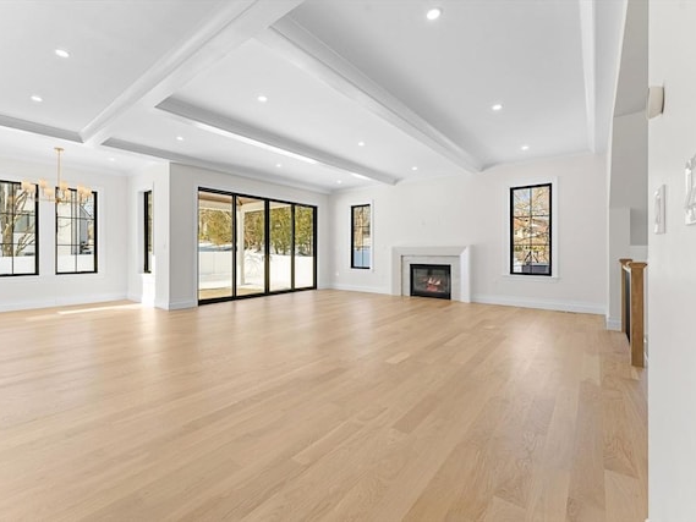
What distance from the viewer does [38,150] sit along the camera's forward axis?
5.97 meters

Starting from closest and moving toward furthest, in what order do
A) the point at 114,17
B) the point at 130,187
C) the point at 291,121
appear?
the point at 114,17, the point at 291,121, the point at 130,187

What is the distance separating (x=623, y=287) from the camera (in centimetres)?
453

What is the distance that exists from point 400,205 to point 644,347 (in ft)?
19.3

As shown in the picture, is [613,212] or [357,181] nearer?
[613,212]

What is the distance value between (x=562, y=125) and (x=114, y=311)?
307 inches

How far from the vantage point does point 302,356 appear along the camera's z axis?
143 inches

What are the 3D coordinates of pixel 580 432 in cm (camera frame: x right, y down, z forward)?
(136, 101, 215)

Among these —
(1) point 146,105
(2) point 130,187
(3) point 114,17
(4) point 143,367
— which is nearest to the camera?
(3) point 114,17

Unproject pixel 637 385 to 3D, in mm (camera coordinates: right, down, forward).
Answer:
(2265, 976, 2874)

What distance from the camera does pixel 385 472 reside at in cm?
175

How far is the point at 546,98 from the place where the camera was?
4194mm

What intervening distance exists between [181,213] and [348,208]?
4325 millimetres

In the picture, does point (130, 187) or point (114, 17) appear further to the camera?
point (130, 187)

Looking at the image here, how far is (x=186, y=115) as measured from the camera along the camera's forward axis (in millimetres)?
4320

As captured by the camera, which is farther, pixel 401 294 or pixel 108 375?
pixel 401 294

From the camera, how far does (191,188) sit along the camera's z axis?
22.6 ft

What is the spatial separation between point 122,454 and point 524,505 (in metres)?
1.97

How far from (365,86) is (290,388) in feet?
9.90

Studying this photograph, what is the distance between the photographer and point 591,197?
624cm

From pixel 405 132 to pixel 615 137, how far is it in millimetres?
2328

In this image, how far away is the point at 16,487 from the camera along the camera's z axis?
1605mm

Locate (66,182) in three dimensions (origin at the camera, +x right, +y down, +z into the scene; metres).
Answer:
(-5.60, -1.56, 7.00)
